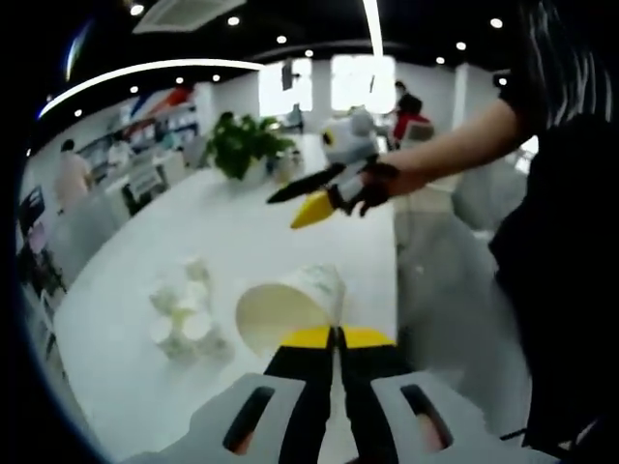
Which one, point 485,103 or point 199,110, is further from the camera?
point 199,110

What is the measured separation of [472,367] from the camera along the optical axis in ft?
0.52

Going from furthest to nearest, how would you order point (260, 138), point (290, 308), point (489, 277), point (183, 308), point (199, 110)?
point (199, 110) > point (260, 138) > point (183, 308) > point (489, 277) > point (290, 308)

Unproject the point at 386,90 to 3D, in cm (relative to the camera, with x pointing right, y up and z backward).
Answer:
(138.4, 372.7, -409.6)

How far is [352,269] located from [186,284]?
0.39 meters

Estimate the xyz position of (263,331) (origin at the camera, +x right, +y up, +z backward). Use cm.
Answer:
(-4.2, -5.7, -11.4)

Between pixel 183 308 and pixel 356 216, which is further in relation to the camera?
pixel 356 216

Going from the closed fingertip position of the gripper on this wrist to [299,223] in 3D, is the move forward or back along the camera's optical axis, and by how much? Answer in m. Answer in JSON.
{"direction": "forward", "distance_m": 0.081}

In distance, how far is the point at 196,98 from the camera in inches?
151.07

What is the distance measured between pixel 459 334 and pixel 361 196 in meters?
0.25

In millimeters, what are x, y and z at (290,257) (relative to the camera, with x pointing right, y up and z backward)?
(-92, -44, -461)

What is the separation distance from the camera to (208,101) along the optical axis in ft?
13.95

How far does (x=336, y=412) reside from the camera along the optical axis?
0.21m

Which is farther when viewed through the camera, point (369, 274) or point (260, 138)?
point (260, 138)

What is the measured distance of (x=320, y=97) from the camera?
4469mm

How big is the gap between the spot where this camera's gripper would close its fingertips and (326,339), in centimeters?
2.6

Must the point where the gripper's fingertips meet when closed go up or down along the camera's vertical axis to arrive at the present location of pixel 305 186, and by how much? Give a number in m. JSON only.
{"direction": "up", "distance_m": 0.131}

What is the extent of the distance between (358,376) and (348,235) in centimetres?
46.2

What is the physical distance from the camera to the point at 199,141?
2.31 meters

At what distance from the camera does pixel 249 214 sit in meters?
0.63

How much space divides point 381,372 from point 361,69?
5.79 metres

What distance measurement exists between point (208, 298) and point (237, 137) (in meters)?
0.57

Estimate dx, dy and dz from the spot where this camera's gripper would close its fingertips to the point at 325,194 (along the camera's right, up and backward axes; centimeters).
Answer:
(-0.4, 9.6, -8.9)

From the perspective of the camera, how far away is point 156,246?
494 mm

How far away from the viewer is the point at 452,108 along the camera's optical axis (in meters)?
3.93

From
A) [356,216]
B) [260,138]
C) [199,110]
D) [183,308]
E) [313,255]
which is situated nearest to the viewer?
[183,308]

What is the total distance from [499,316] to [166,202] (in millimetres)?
1208
